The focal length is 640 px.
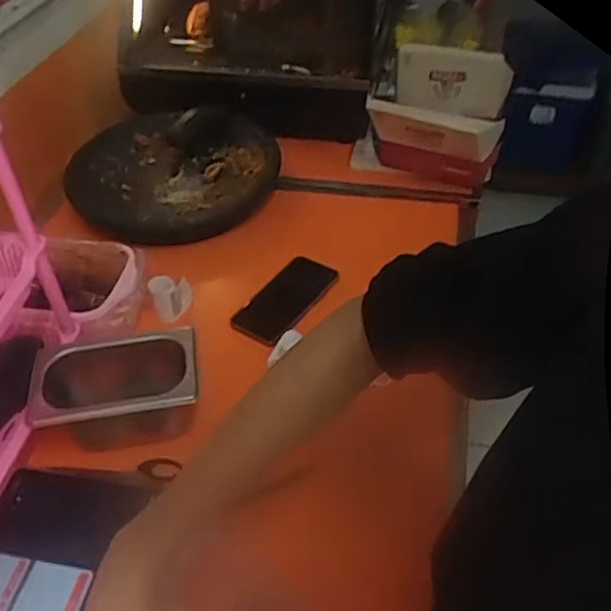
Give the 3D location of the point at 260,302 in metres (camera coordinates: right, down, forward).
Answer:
(-0.061, -0.004, 0.874)

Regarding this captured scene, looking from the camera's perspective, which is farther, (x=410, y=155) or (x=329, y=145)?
(x=329, y=145)

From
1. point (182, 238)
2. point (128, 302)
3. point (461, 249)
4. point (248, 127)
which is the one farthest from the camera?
point (248, 127)

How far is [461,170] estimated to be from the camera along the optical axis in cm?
101.8

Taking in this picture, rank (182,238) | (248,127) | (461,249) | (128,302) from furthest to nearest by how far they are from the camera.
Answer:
(248,127) → (182,238) → (128,302) → (461,249)

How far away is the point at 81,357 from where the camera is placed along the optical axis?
71.1 centimetres

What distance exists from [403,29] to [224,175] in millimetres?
671

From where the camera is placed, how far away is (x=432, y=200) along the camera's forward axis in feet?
3.445

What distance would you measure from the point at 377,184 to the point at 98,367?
57.6cm

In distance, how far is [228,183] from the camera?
1047 mm

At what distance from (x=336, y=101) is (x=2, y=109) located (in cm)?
58.0

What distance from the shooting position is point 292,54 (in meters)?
1.151

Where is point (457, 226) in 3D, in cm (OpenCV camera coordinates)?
(25.7, -13.3, 107.5)

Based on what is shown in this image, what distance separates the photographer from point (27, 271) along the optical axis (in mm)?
664

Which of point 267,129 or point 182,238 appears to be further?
point 267,129

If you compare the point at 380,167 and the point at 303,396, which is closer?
the point at 303,396

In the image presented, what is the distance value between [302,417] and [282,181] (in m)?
0.696

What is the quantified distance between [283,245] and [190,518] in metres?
0.696

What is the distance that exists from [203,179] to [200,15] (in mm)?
314

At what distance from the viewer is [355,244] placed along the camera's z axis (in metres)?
1.072

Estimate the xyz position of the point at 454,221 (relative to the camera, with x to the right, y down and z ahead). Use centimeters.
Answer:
(25.0, -14.2, 107.0)

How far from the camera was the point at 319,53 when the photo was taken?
122.2cm

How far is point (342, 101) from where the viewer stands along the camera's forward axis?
1155 millimetres
